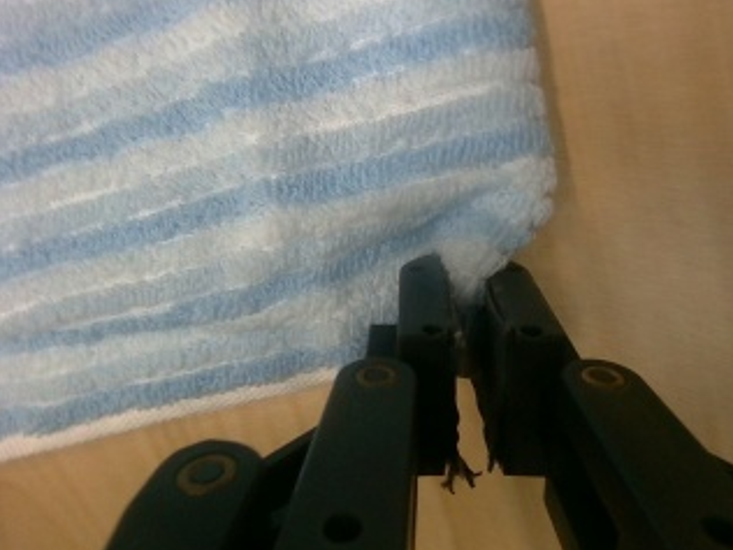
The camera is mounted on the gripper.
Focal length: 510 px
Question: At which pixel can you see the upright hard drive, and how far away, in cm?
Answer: I'd need a view that shows the upright hard drive, and this one doesn't.

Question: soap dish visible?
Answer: no

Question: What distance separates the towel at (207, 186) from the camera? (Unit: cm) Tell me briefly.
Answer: The estimated depth of the towel at (207, 186) from the camera is 9.3 cm.

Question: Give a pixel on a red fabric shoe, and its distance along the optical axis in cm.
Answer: I can't tell, because I don't see any red fabric shoe.

